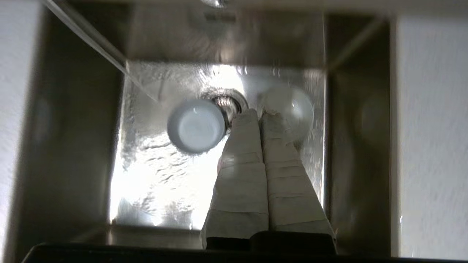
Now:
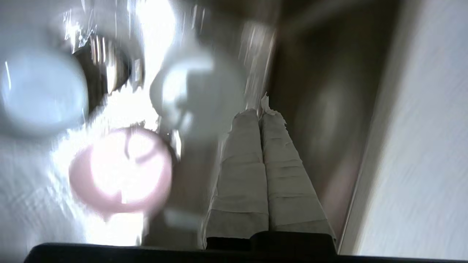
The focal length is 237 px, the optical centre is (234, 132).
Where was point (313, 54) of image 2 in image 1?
[351, 76]
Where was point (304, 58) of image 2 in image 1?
[346, 80]
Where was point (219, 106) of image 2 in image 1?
[297, 124]
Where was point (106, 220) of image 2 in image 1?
hidden
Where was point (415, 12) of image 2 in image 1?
[393, 41]
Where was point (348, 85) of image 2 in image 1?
[371, 84]
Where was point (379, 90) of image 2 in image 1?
[385, 80]
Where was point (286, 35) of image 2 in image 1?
[333, 71]
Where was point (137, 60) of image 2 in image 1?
[244, 103]
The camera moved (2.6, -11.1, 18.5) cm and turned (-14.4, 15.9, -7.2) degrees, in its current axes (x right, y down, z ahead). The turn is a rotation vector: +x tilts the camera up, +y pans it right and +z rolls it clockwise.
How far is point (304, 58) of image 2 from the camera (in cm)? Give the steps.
In image 1: (346, 80)
Lens distortion: small
With the camera's turn undone = (346, 80) rotated by (14.4, -15.9, 7.2) degrees = (288, 31)
Disparity in y = 31 − 58 = -27 px
Pixels from centre = 31 − 132 = -101 px
Depth = (focal length × move down − pixels from centre × move ahead) ÷ disparity = (237 × (-11.1) − (-101) × 18.5) ÷ (-27) = (-2630.7 − (-1868.5)) ÷ (-27) = -762.2 ÷ (-27) = 28.2 cm
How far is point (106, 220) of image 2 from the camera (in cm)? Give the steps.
In image 1: hidden, so can't triangulate
Depth by eye ≈ 33.4 cm
